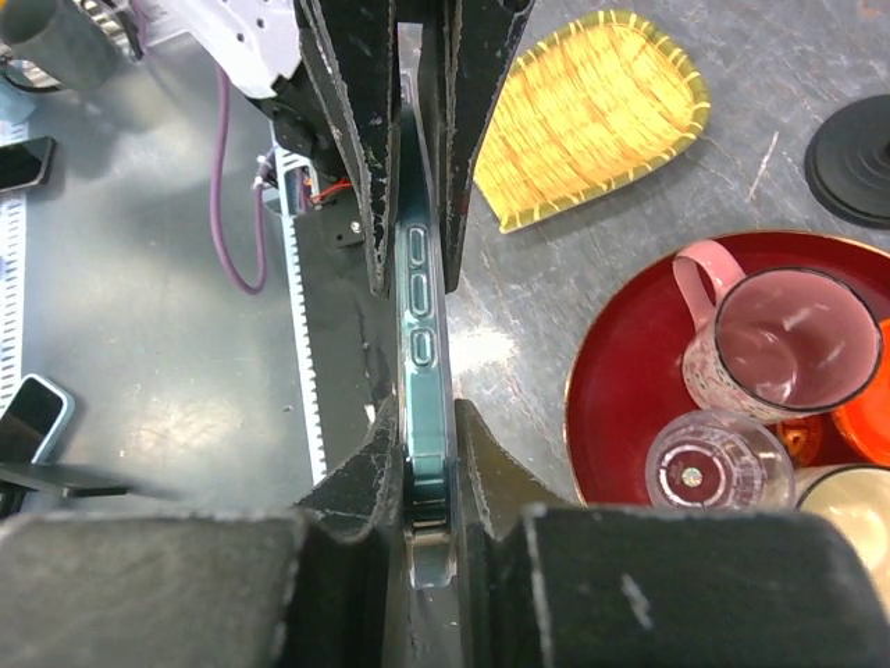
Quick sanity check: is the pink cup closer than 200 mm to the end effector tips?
no
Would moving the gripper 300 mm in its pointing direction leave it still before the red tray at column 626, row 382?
no
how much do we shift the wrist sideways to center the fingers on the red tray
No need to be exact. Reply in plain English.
Close to 152 mm to the right.
